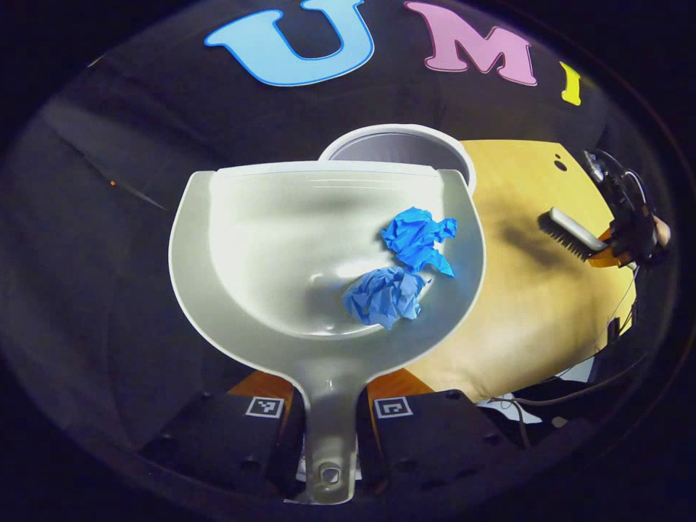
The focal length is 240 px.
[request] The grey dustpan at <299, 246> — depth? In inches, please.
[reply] 5.9 inches
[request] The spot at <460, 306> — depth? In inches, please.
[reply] 5.0 inches
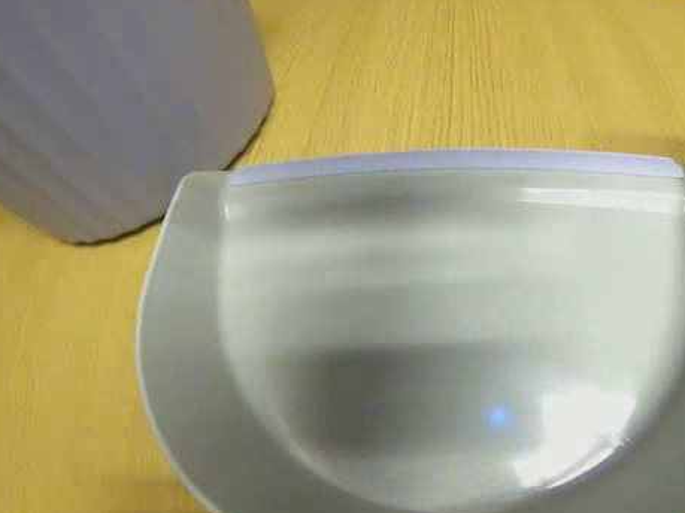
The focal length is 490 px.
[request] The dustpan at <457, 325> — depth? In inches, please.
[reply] 6.1 inches
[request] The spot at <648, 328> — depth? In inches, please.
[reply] 5.4 inches
